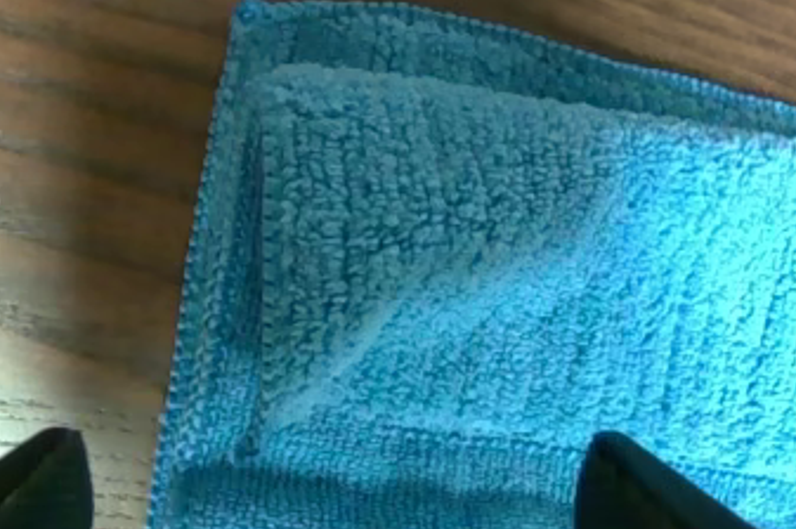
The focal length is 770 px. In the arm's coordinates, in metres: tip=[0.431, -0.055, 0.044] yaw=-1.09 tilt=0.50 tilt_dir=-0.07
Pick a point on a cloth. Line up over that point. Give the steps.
Cloth: at (544, 244)
Spot straight below the gripper: (276, 404)
Offset right in the image ~ 0.045 m
Offset up in the image ~ 0.025 m
Image right, in the arm's axes = (cos(yaw), sin(yaw)) = (cos(-1.09), sin(-1.09)) = (0.462, -0.887)
Image up, in the arm's axes = (-sin(yaw), cos(yaw)) = (0.887, 0.462)
Move = offset right * image right + offset up * image up = 0.045 * (0.462, -0.887) + 0.025 * (0.887, 0.462) = (0.043, -0.028) m
Goal = tip + move = (0.431, -0.055) + (0.043, -0.028) = (0.474, -0.083) m
Distance to move = sqrt(0.043**2 + (-0.028)**2) = 0.051 m
Lined up to begin with (within 0.02 m)? 0.051 >= 0.02, so no
